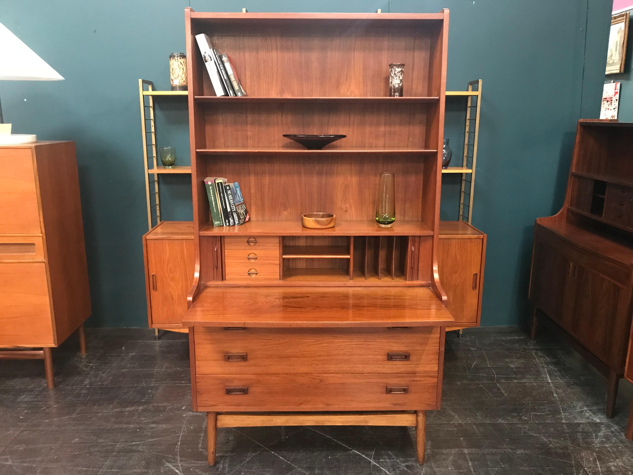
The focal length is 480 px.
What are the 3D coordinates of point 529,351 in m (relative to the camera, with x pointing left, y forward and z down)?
(-1.38, 3.12, 0.74)

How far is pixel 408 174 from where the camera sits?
2.50 meters

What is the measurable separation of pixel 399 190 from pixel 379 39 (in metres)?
0.75

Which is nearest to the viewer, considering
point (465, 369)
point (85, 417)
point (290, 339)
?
point (290, 339)

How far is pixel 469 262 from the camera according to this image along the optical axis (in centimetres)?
292

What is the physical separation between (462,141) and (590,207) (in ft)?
2.85

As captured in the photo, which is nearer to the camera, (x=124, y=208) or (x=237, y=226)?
(x=237, y=226)

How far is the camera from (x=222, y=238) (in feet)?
7.76

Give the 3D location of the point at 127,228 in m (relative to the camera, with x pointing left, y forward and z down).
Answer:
(1.27, 3.23, -0.06)

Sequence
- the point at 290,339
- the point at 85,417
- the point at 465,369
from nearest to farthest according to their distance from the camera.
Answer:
the point at 290,339
the point at 85,417
the point at 465,369

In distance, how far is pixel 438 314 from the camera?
80.4 inches

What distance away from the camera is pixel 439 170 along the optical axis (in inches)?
87.8

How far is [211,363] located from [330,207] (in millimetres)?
1001

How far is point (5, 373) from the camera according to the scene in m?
2.87

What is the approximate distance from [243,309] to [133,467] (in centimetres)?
84

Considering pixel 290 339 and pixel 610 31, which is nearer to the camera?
pixel 290 339

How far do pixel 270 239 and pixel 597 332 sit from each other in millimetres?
1761

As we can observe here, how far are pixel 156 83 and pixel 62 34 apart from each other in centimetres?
62

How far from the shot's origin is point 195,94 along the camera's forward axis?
7.31ft

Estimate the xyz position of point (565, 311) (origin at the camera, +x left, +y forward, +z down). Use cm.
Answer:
(-146, 282, 43)

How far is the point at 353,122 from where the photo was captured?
8.08 ft

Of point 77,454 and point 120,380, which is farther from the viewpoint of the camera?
point 120,380

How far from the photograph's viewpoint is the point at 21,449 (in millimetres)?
2203
